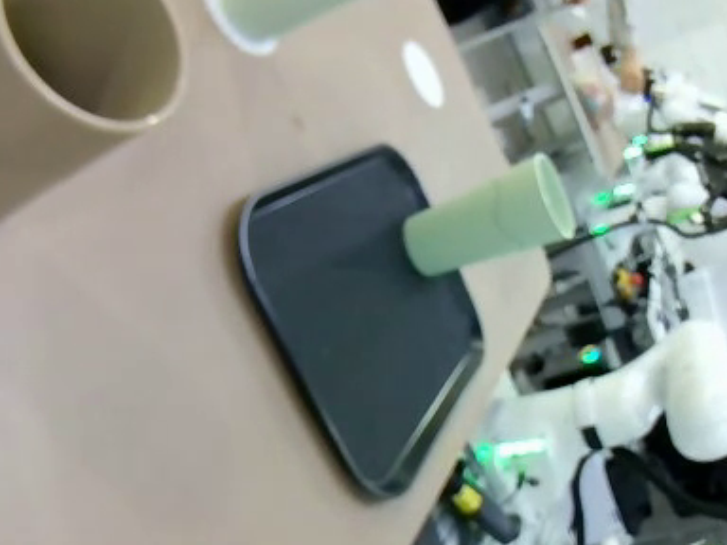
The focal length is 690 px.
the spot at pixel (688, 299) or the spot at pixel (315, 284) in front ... The spot at pixel (315, 284)
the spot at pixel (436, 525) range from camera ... 0.84 meters
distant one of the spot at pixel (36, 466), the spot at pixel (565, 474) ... The spot at pixel (565, 474)
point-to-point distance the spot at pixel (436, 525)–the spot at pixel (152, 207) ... 0.59 meters
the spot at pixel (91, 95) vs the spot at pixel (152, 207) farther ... The spot at pixel (152, 207)
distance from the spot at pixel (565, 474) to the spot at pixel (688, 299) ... 1.80 meters
